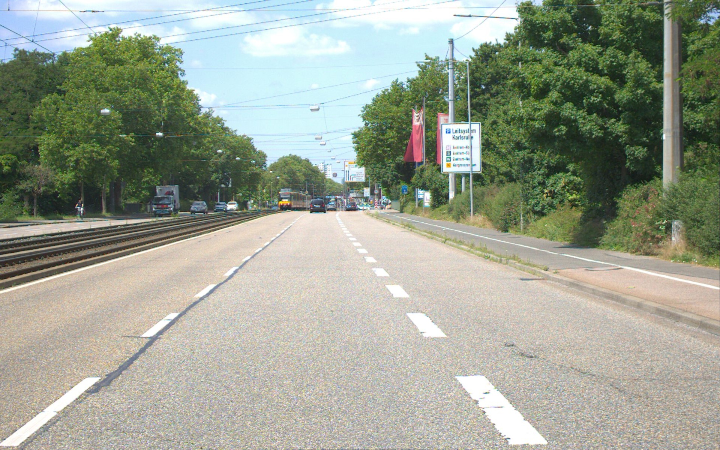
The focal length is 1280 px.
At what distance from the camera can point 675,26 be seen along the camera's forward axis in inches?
1355

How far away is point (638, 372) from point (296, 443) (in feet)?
13.7

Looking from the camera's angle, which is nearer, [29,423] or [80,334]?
[29,423]

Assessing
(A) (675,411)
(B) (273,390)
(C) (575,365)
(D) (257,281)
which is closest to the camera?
(A) (675,411)

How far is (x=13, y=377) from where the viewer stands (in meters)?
10.9

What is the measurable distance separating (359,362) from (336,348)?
1.07 metres

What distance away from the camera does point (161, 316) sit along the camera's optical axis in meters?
16.3

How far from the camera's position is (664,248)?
2924 centimetres

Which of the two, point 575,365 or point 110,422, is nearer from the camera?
point 110,422

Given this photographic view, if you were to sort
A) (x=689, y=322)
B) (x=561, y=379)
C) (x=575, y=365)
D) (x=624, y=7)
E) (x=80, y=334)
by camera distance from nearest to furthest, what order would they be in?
(x=561, y=379)
(x=575, y=365)
(x=80, y=334)
(x=689, y=322)
(x=624, y=7)

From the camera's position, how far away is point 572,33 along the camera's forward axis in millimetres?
35955

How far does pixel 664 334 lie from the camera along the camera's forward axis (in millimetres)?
14664

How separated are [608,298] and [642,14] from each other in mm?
16053

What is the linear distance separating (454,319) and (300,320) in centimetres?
192

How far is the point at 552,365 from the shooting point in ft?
38.4

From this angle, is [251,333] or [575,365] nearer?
[575,365]

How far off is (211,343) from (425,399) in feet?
13.6

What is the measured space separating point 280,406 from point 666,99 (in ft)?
88.5

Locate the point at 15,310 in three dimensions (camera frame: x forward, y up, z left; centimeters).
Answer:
(1725, -120, 459)

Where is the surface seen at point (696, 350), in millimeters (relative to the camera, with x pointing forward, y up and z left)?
(13158, -1327, -3467)

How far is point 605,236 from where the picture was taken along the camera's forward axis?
3614 centimetres

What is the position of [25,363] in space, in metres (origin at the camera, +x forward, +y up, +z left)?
(11.84, -1.31, 3.06)

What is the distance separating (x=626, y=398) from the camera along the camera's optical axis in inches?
384
